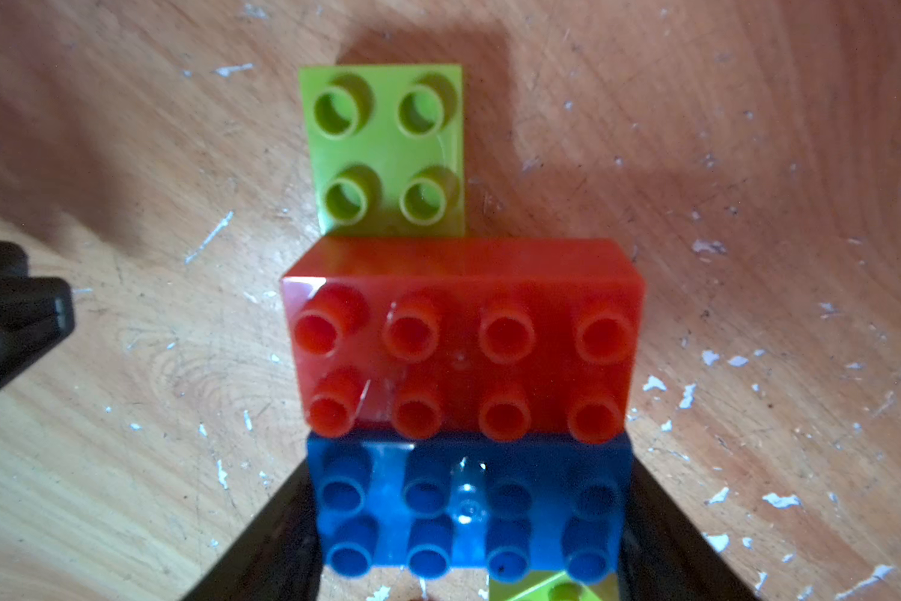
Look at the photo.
Considering the lego block seen at (381, 113) and the blue brick seen at (449, 502), the one nearest the gripper tips turns out to be the blue brick.
